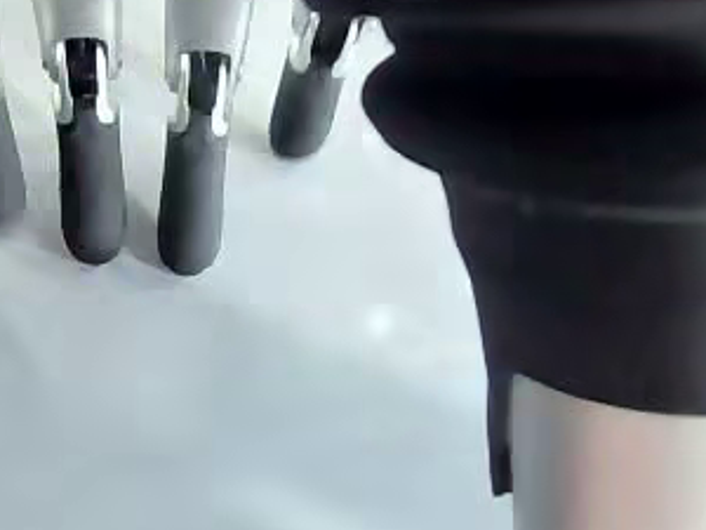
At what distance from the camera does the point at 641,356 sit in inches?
2.67

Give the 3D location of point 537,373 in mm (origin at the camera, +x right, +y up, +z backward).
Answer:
(17, -10, -74)

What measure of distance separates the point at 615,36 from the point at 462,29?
11 mm

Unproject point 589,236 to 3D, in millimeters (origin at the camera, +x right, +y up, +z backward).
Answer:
(19, 3, -63)

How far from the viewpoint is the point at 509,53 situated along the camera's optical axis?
0.06m

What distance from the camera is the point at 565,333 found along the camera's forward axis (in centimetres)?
7.0

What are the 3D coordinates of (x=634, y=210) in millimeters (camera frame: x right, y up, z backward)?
(21, 4, -59)

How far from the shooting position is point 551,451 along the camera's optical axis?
7.7cm

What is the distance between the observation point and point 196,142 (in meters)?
0.12

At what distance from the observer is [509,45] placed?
0.06m

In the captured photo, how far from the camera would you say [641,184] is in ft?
0.19

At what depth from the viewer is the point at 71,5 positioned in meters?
0.11

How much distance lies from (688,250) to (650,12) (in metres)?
0.02

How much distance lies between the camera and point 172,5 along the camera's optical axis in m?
0.12
